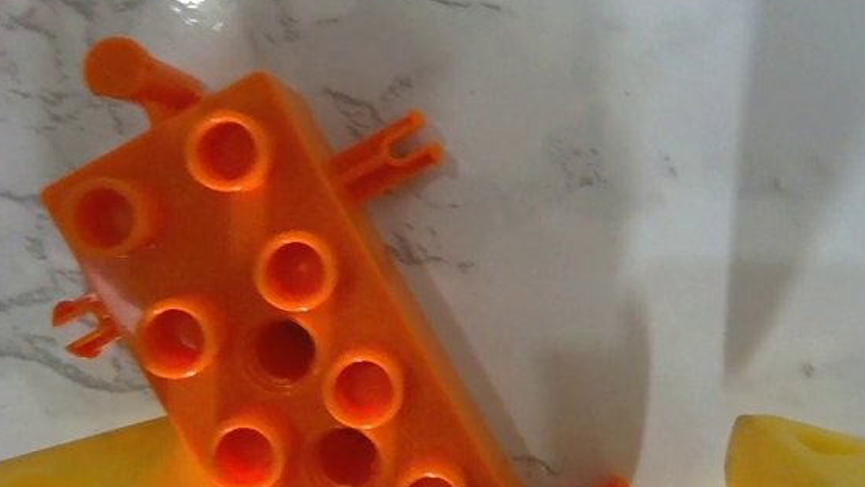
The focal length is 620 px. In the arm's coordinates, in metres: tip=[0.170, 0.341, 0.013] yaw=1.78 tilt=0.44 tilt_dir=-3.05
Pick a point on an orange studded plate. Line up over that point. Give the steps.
Orange studded plate: at (275, 359)
Spot straight below the gripper: (480, 445)
Offset right in the picture ≈ -0.027 m
Offset up in the picture ≈ 0.017 m
Picture right, in the arm's axes = (cos(yaw), sin(yaw)) = (cos(1.78), sin(1.78)) = (-0.208, 0.978)
Picture up, in the arm's axes = (-sin(yaw), cos(yaw)) = (-0.978, -0.208)
Move = offset right × picture right + offset up × picture up = -0.027 × (-0.208, 0.978) + 0.017 × (-0.978, -0.208) = (-0.011, -0.030) m
Target = tip + move = (0.170, 0.341) + (-0.011, -0.030) = (0.159, 0.311) m
Length of the move = √((-0.011)² + (-0.030)²) = 0.032 m
Lined up before moving (within 0.02 m)? 0.032 ≥ 0.02, so no
